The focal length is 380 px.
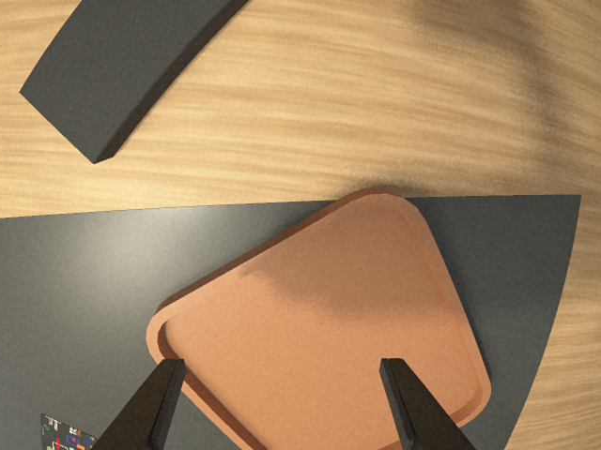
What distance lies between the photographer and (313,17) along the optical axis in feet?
0.562

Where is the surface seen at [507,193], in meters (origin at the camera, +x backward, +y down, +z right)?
(-0.206, -0.019, 0.123)

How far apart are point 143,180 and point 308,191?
88 millimetres

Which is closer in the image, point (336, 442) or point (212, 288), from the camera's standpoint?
point (212, 288)

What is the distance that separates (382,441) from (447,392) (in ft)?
0.205

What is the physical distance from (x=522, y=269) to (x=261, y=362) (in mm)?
178

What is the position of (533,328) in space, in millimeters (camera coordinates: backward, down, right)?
(-238, 75, 170)

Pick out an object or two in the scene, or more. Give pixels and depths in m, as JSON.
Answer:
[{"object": "box", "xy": [118, 66], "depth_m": 0.149}, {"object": "tray", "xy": [324, 330], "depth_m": 0.221}]

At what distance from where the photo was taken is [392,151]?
0.638 ft

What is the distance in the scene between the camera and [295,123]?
0.187 metres

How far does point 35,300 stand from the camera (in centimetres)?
20.8

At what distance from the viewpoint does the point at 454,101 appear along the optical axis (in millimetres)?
188

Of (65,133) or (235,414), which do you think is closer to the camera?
(65,133)

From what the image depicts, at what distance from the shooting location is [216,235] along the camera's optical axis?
0.202 metres

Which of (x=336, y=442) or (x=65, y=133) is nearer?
(x=65, y=133)

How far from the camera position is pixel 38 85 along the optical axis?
0.147 m

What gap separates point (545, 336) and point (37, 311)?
363mm

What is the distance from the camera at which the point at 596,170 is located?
0.671 ft
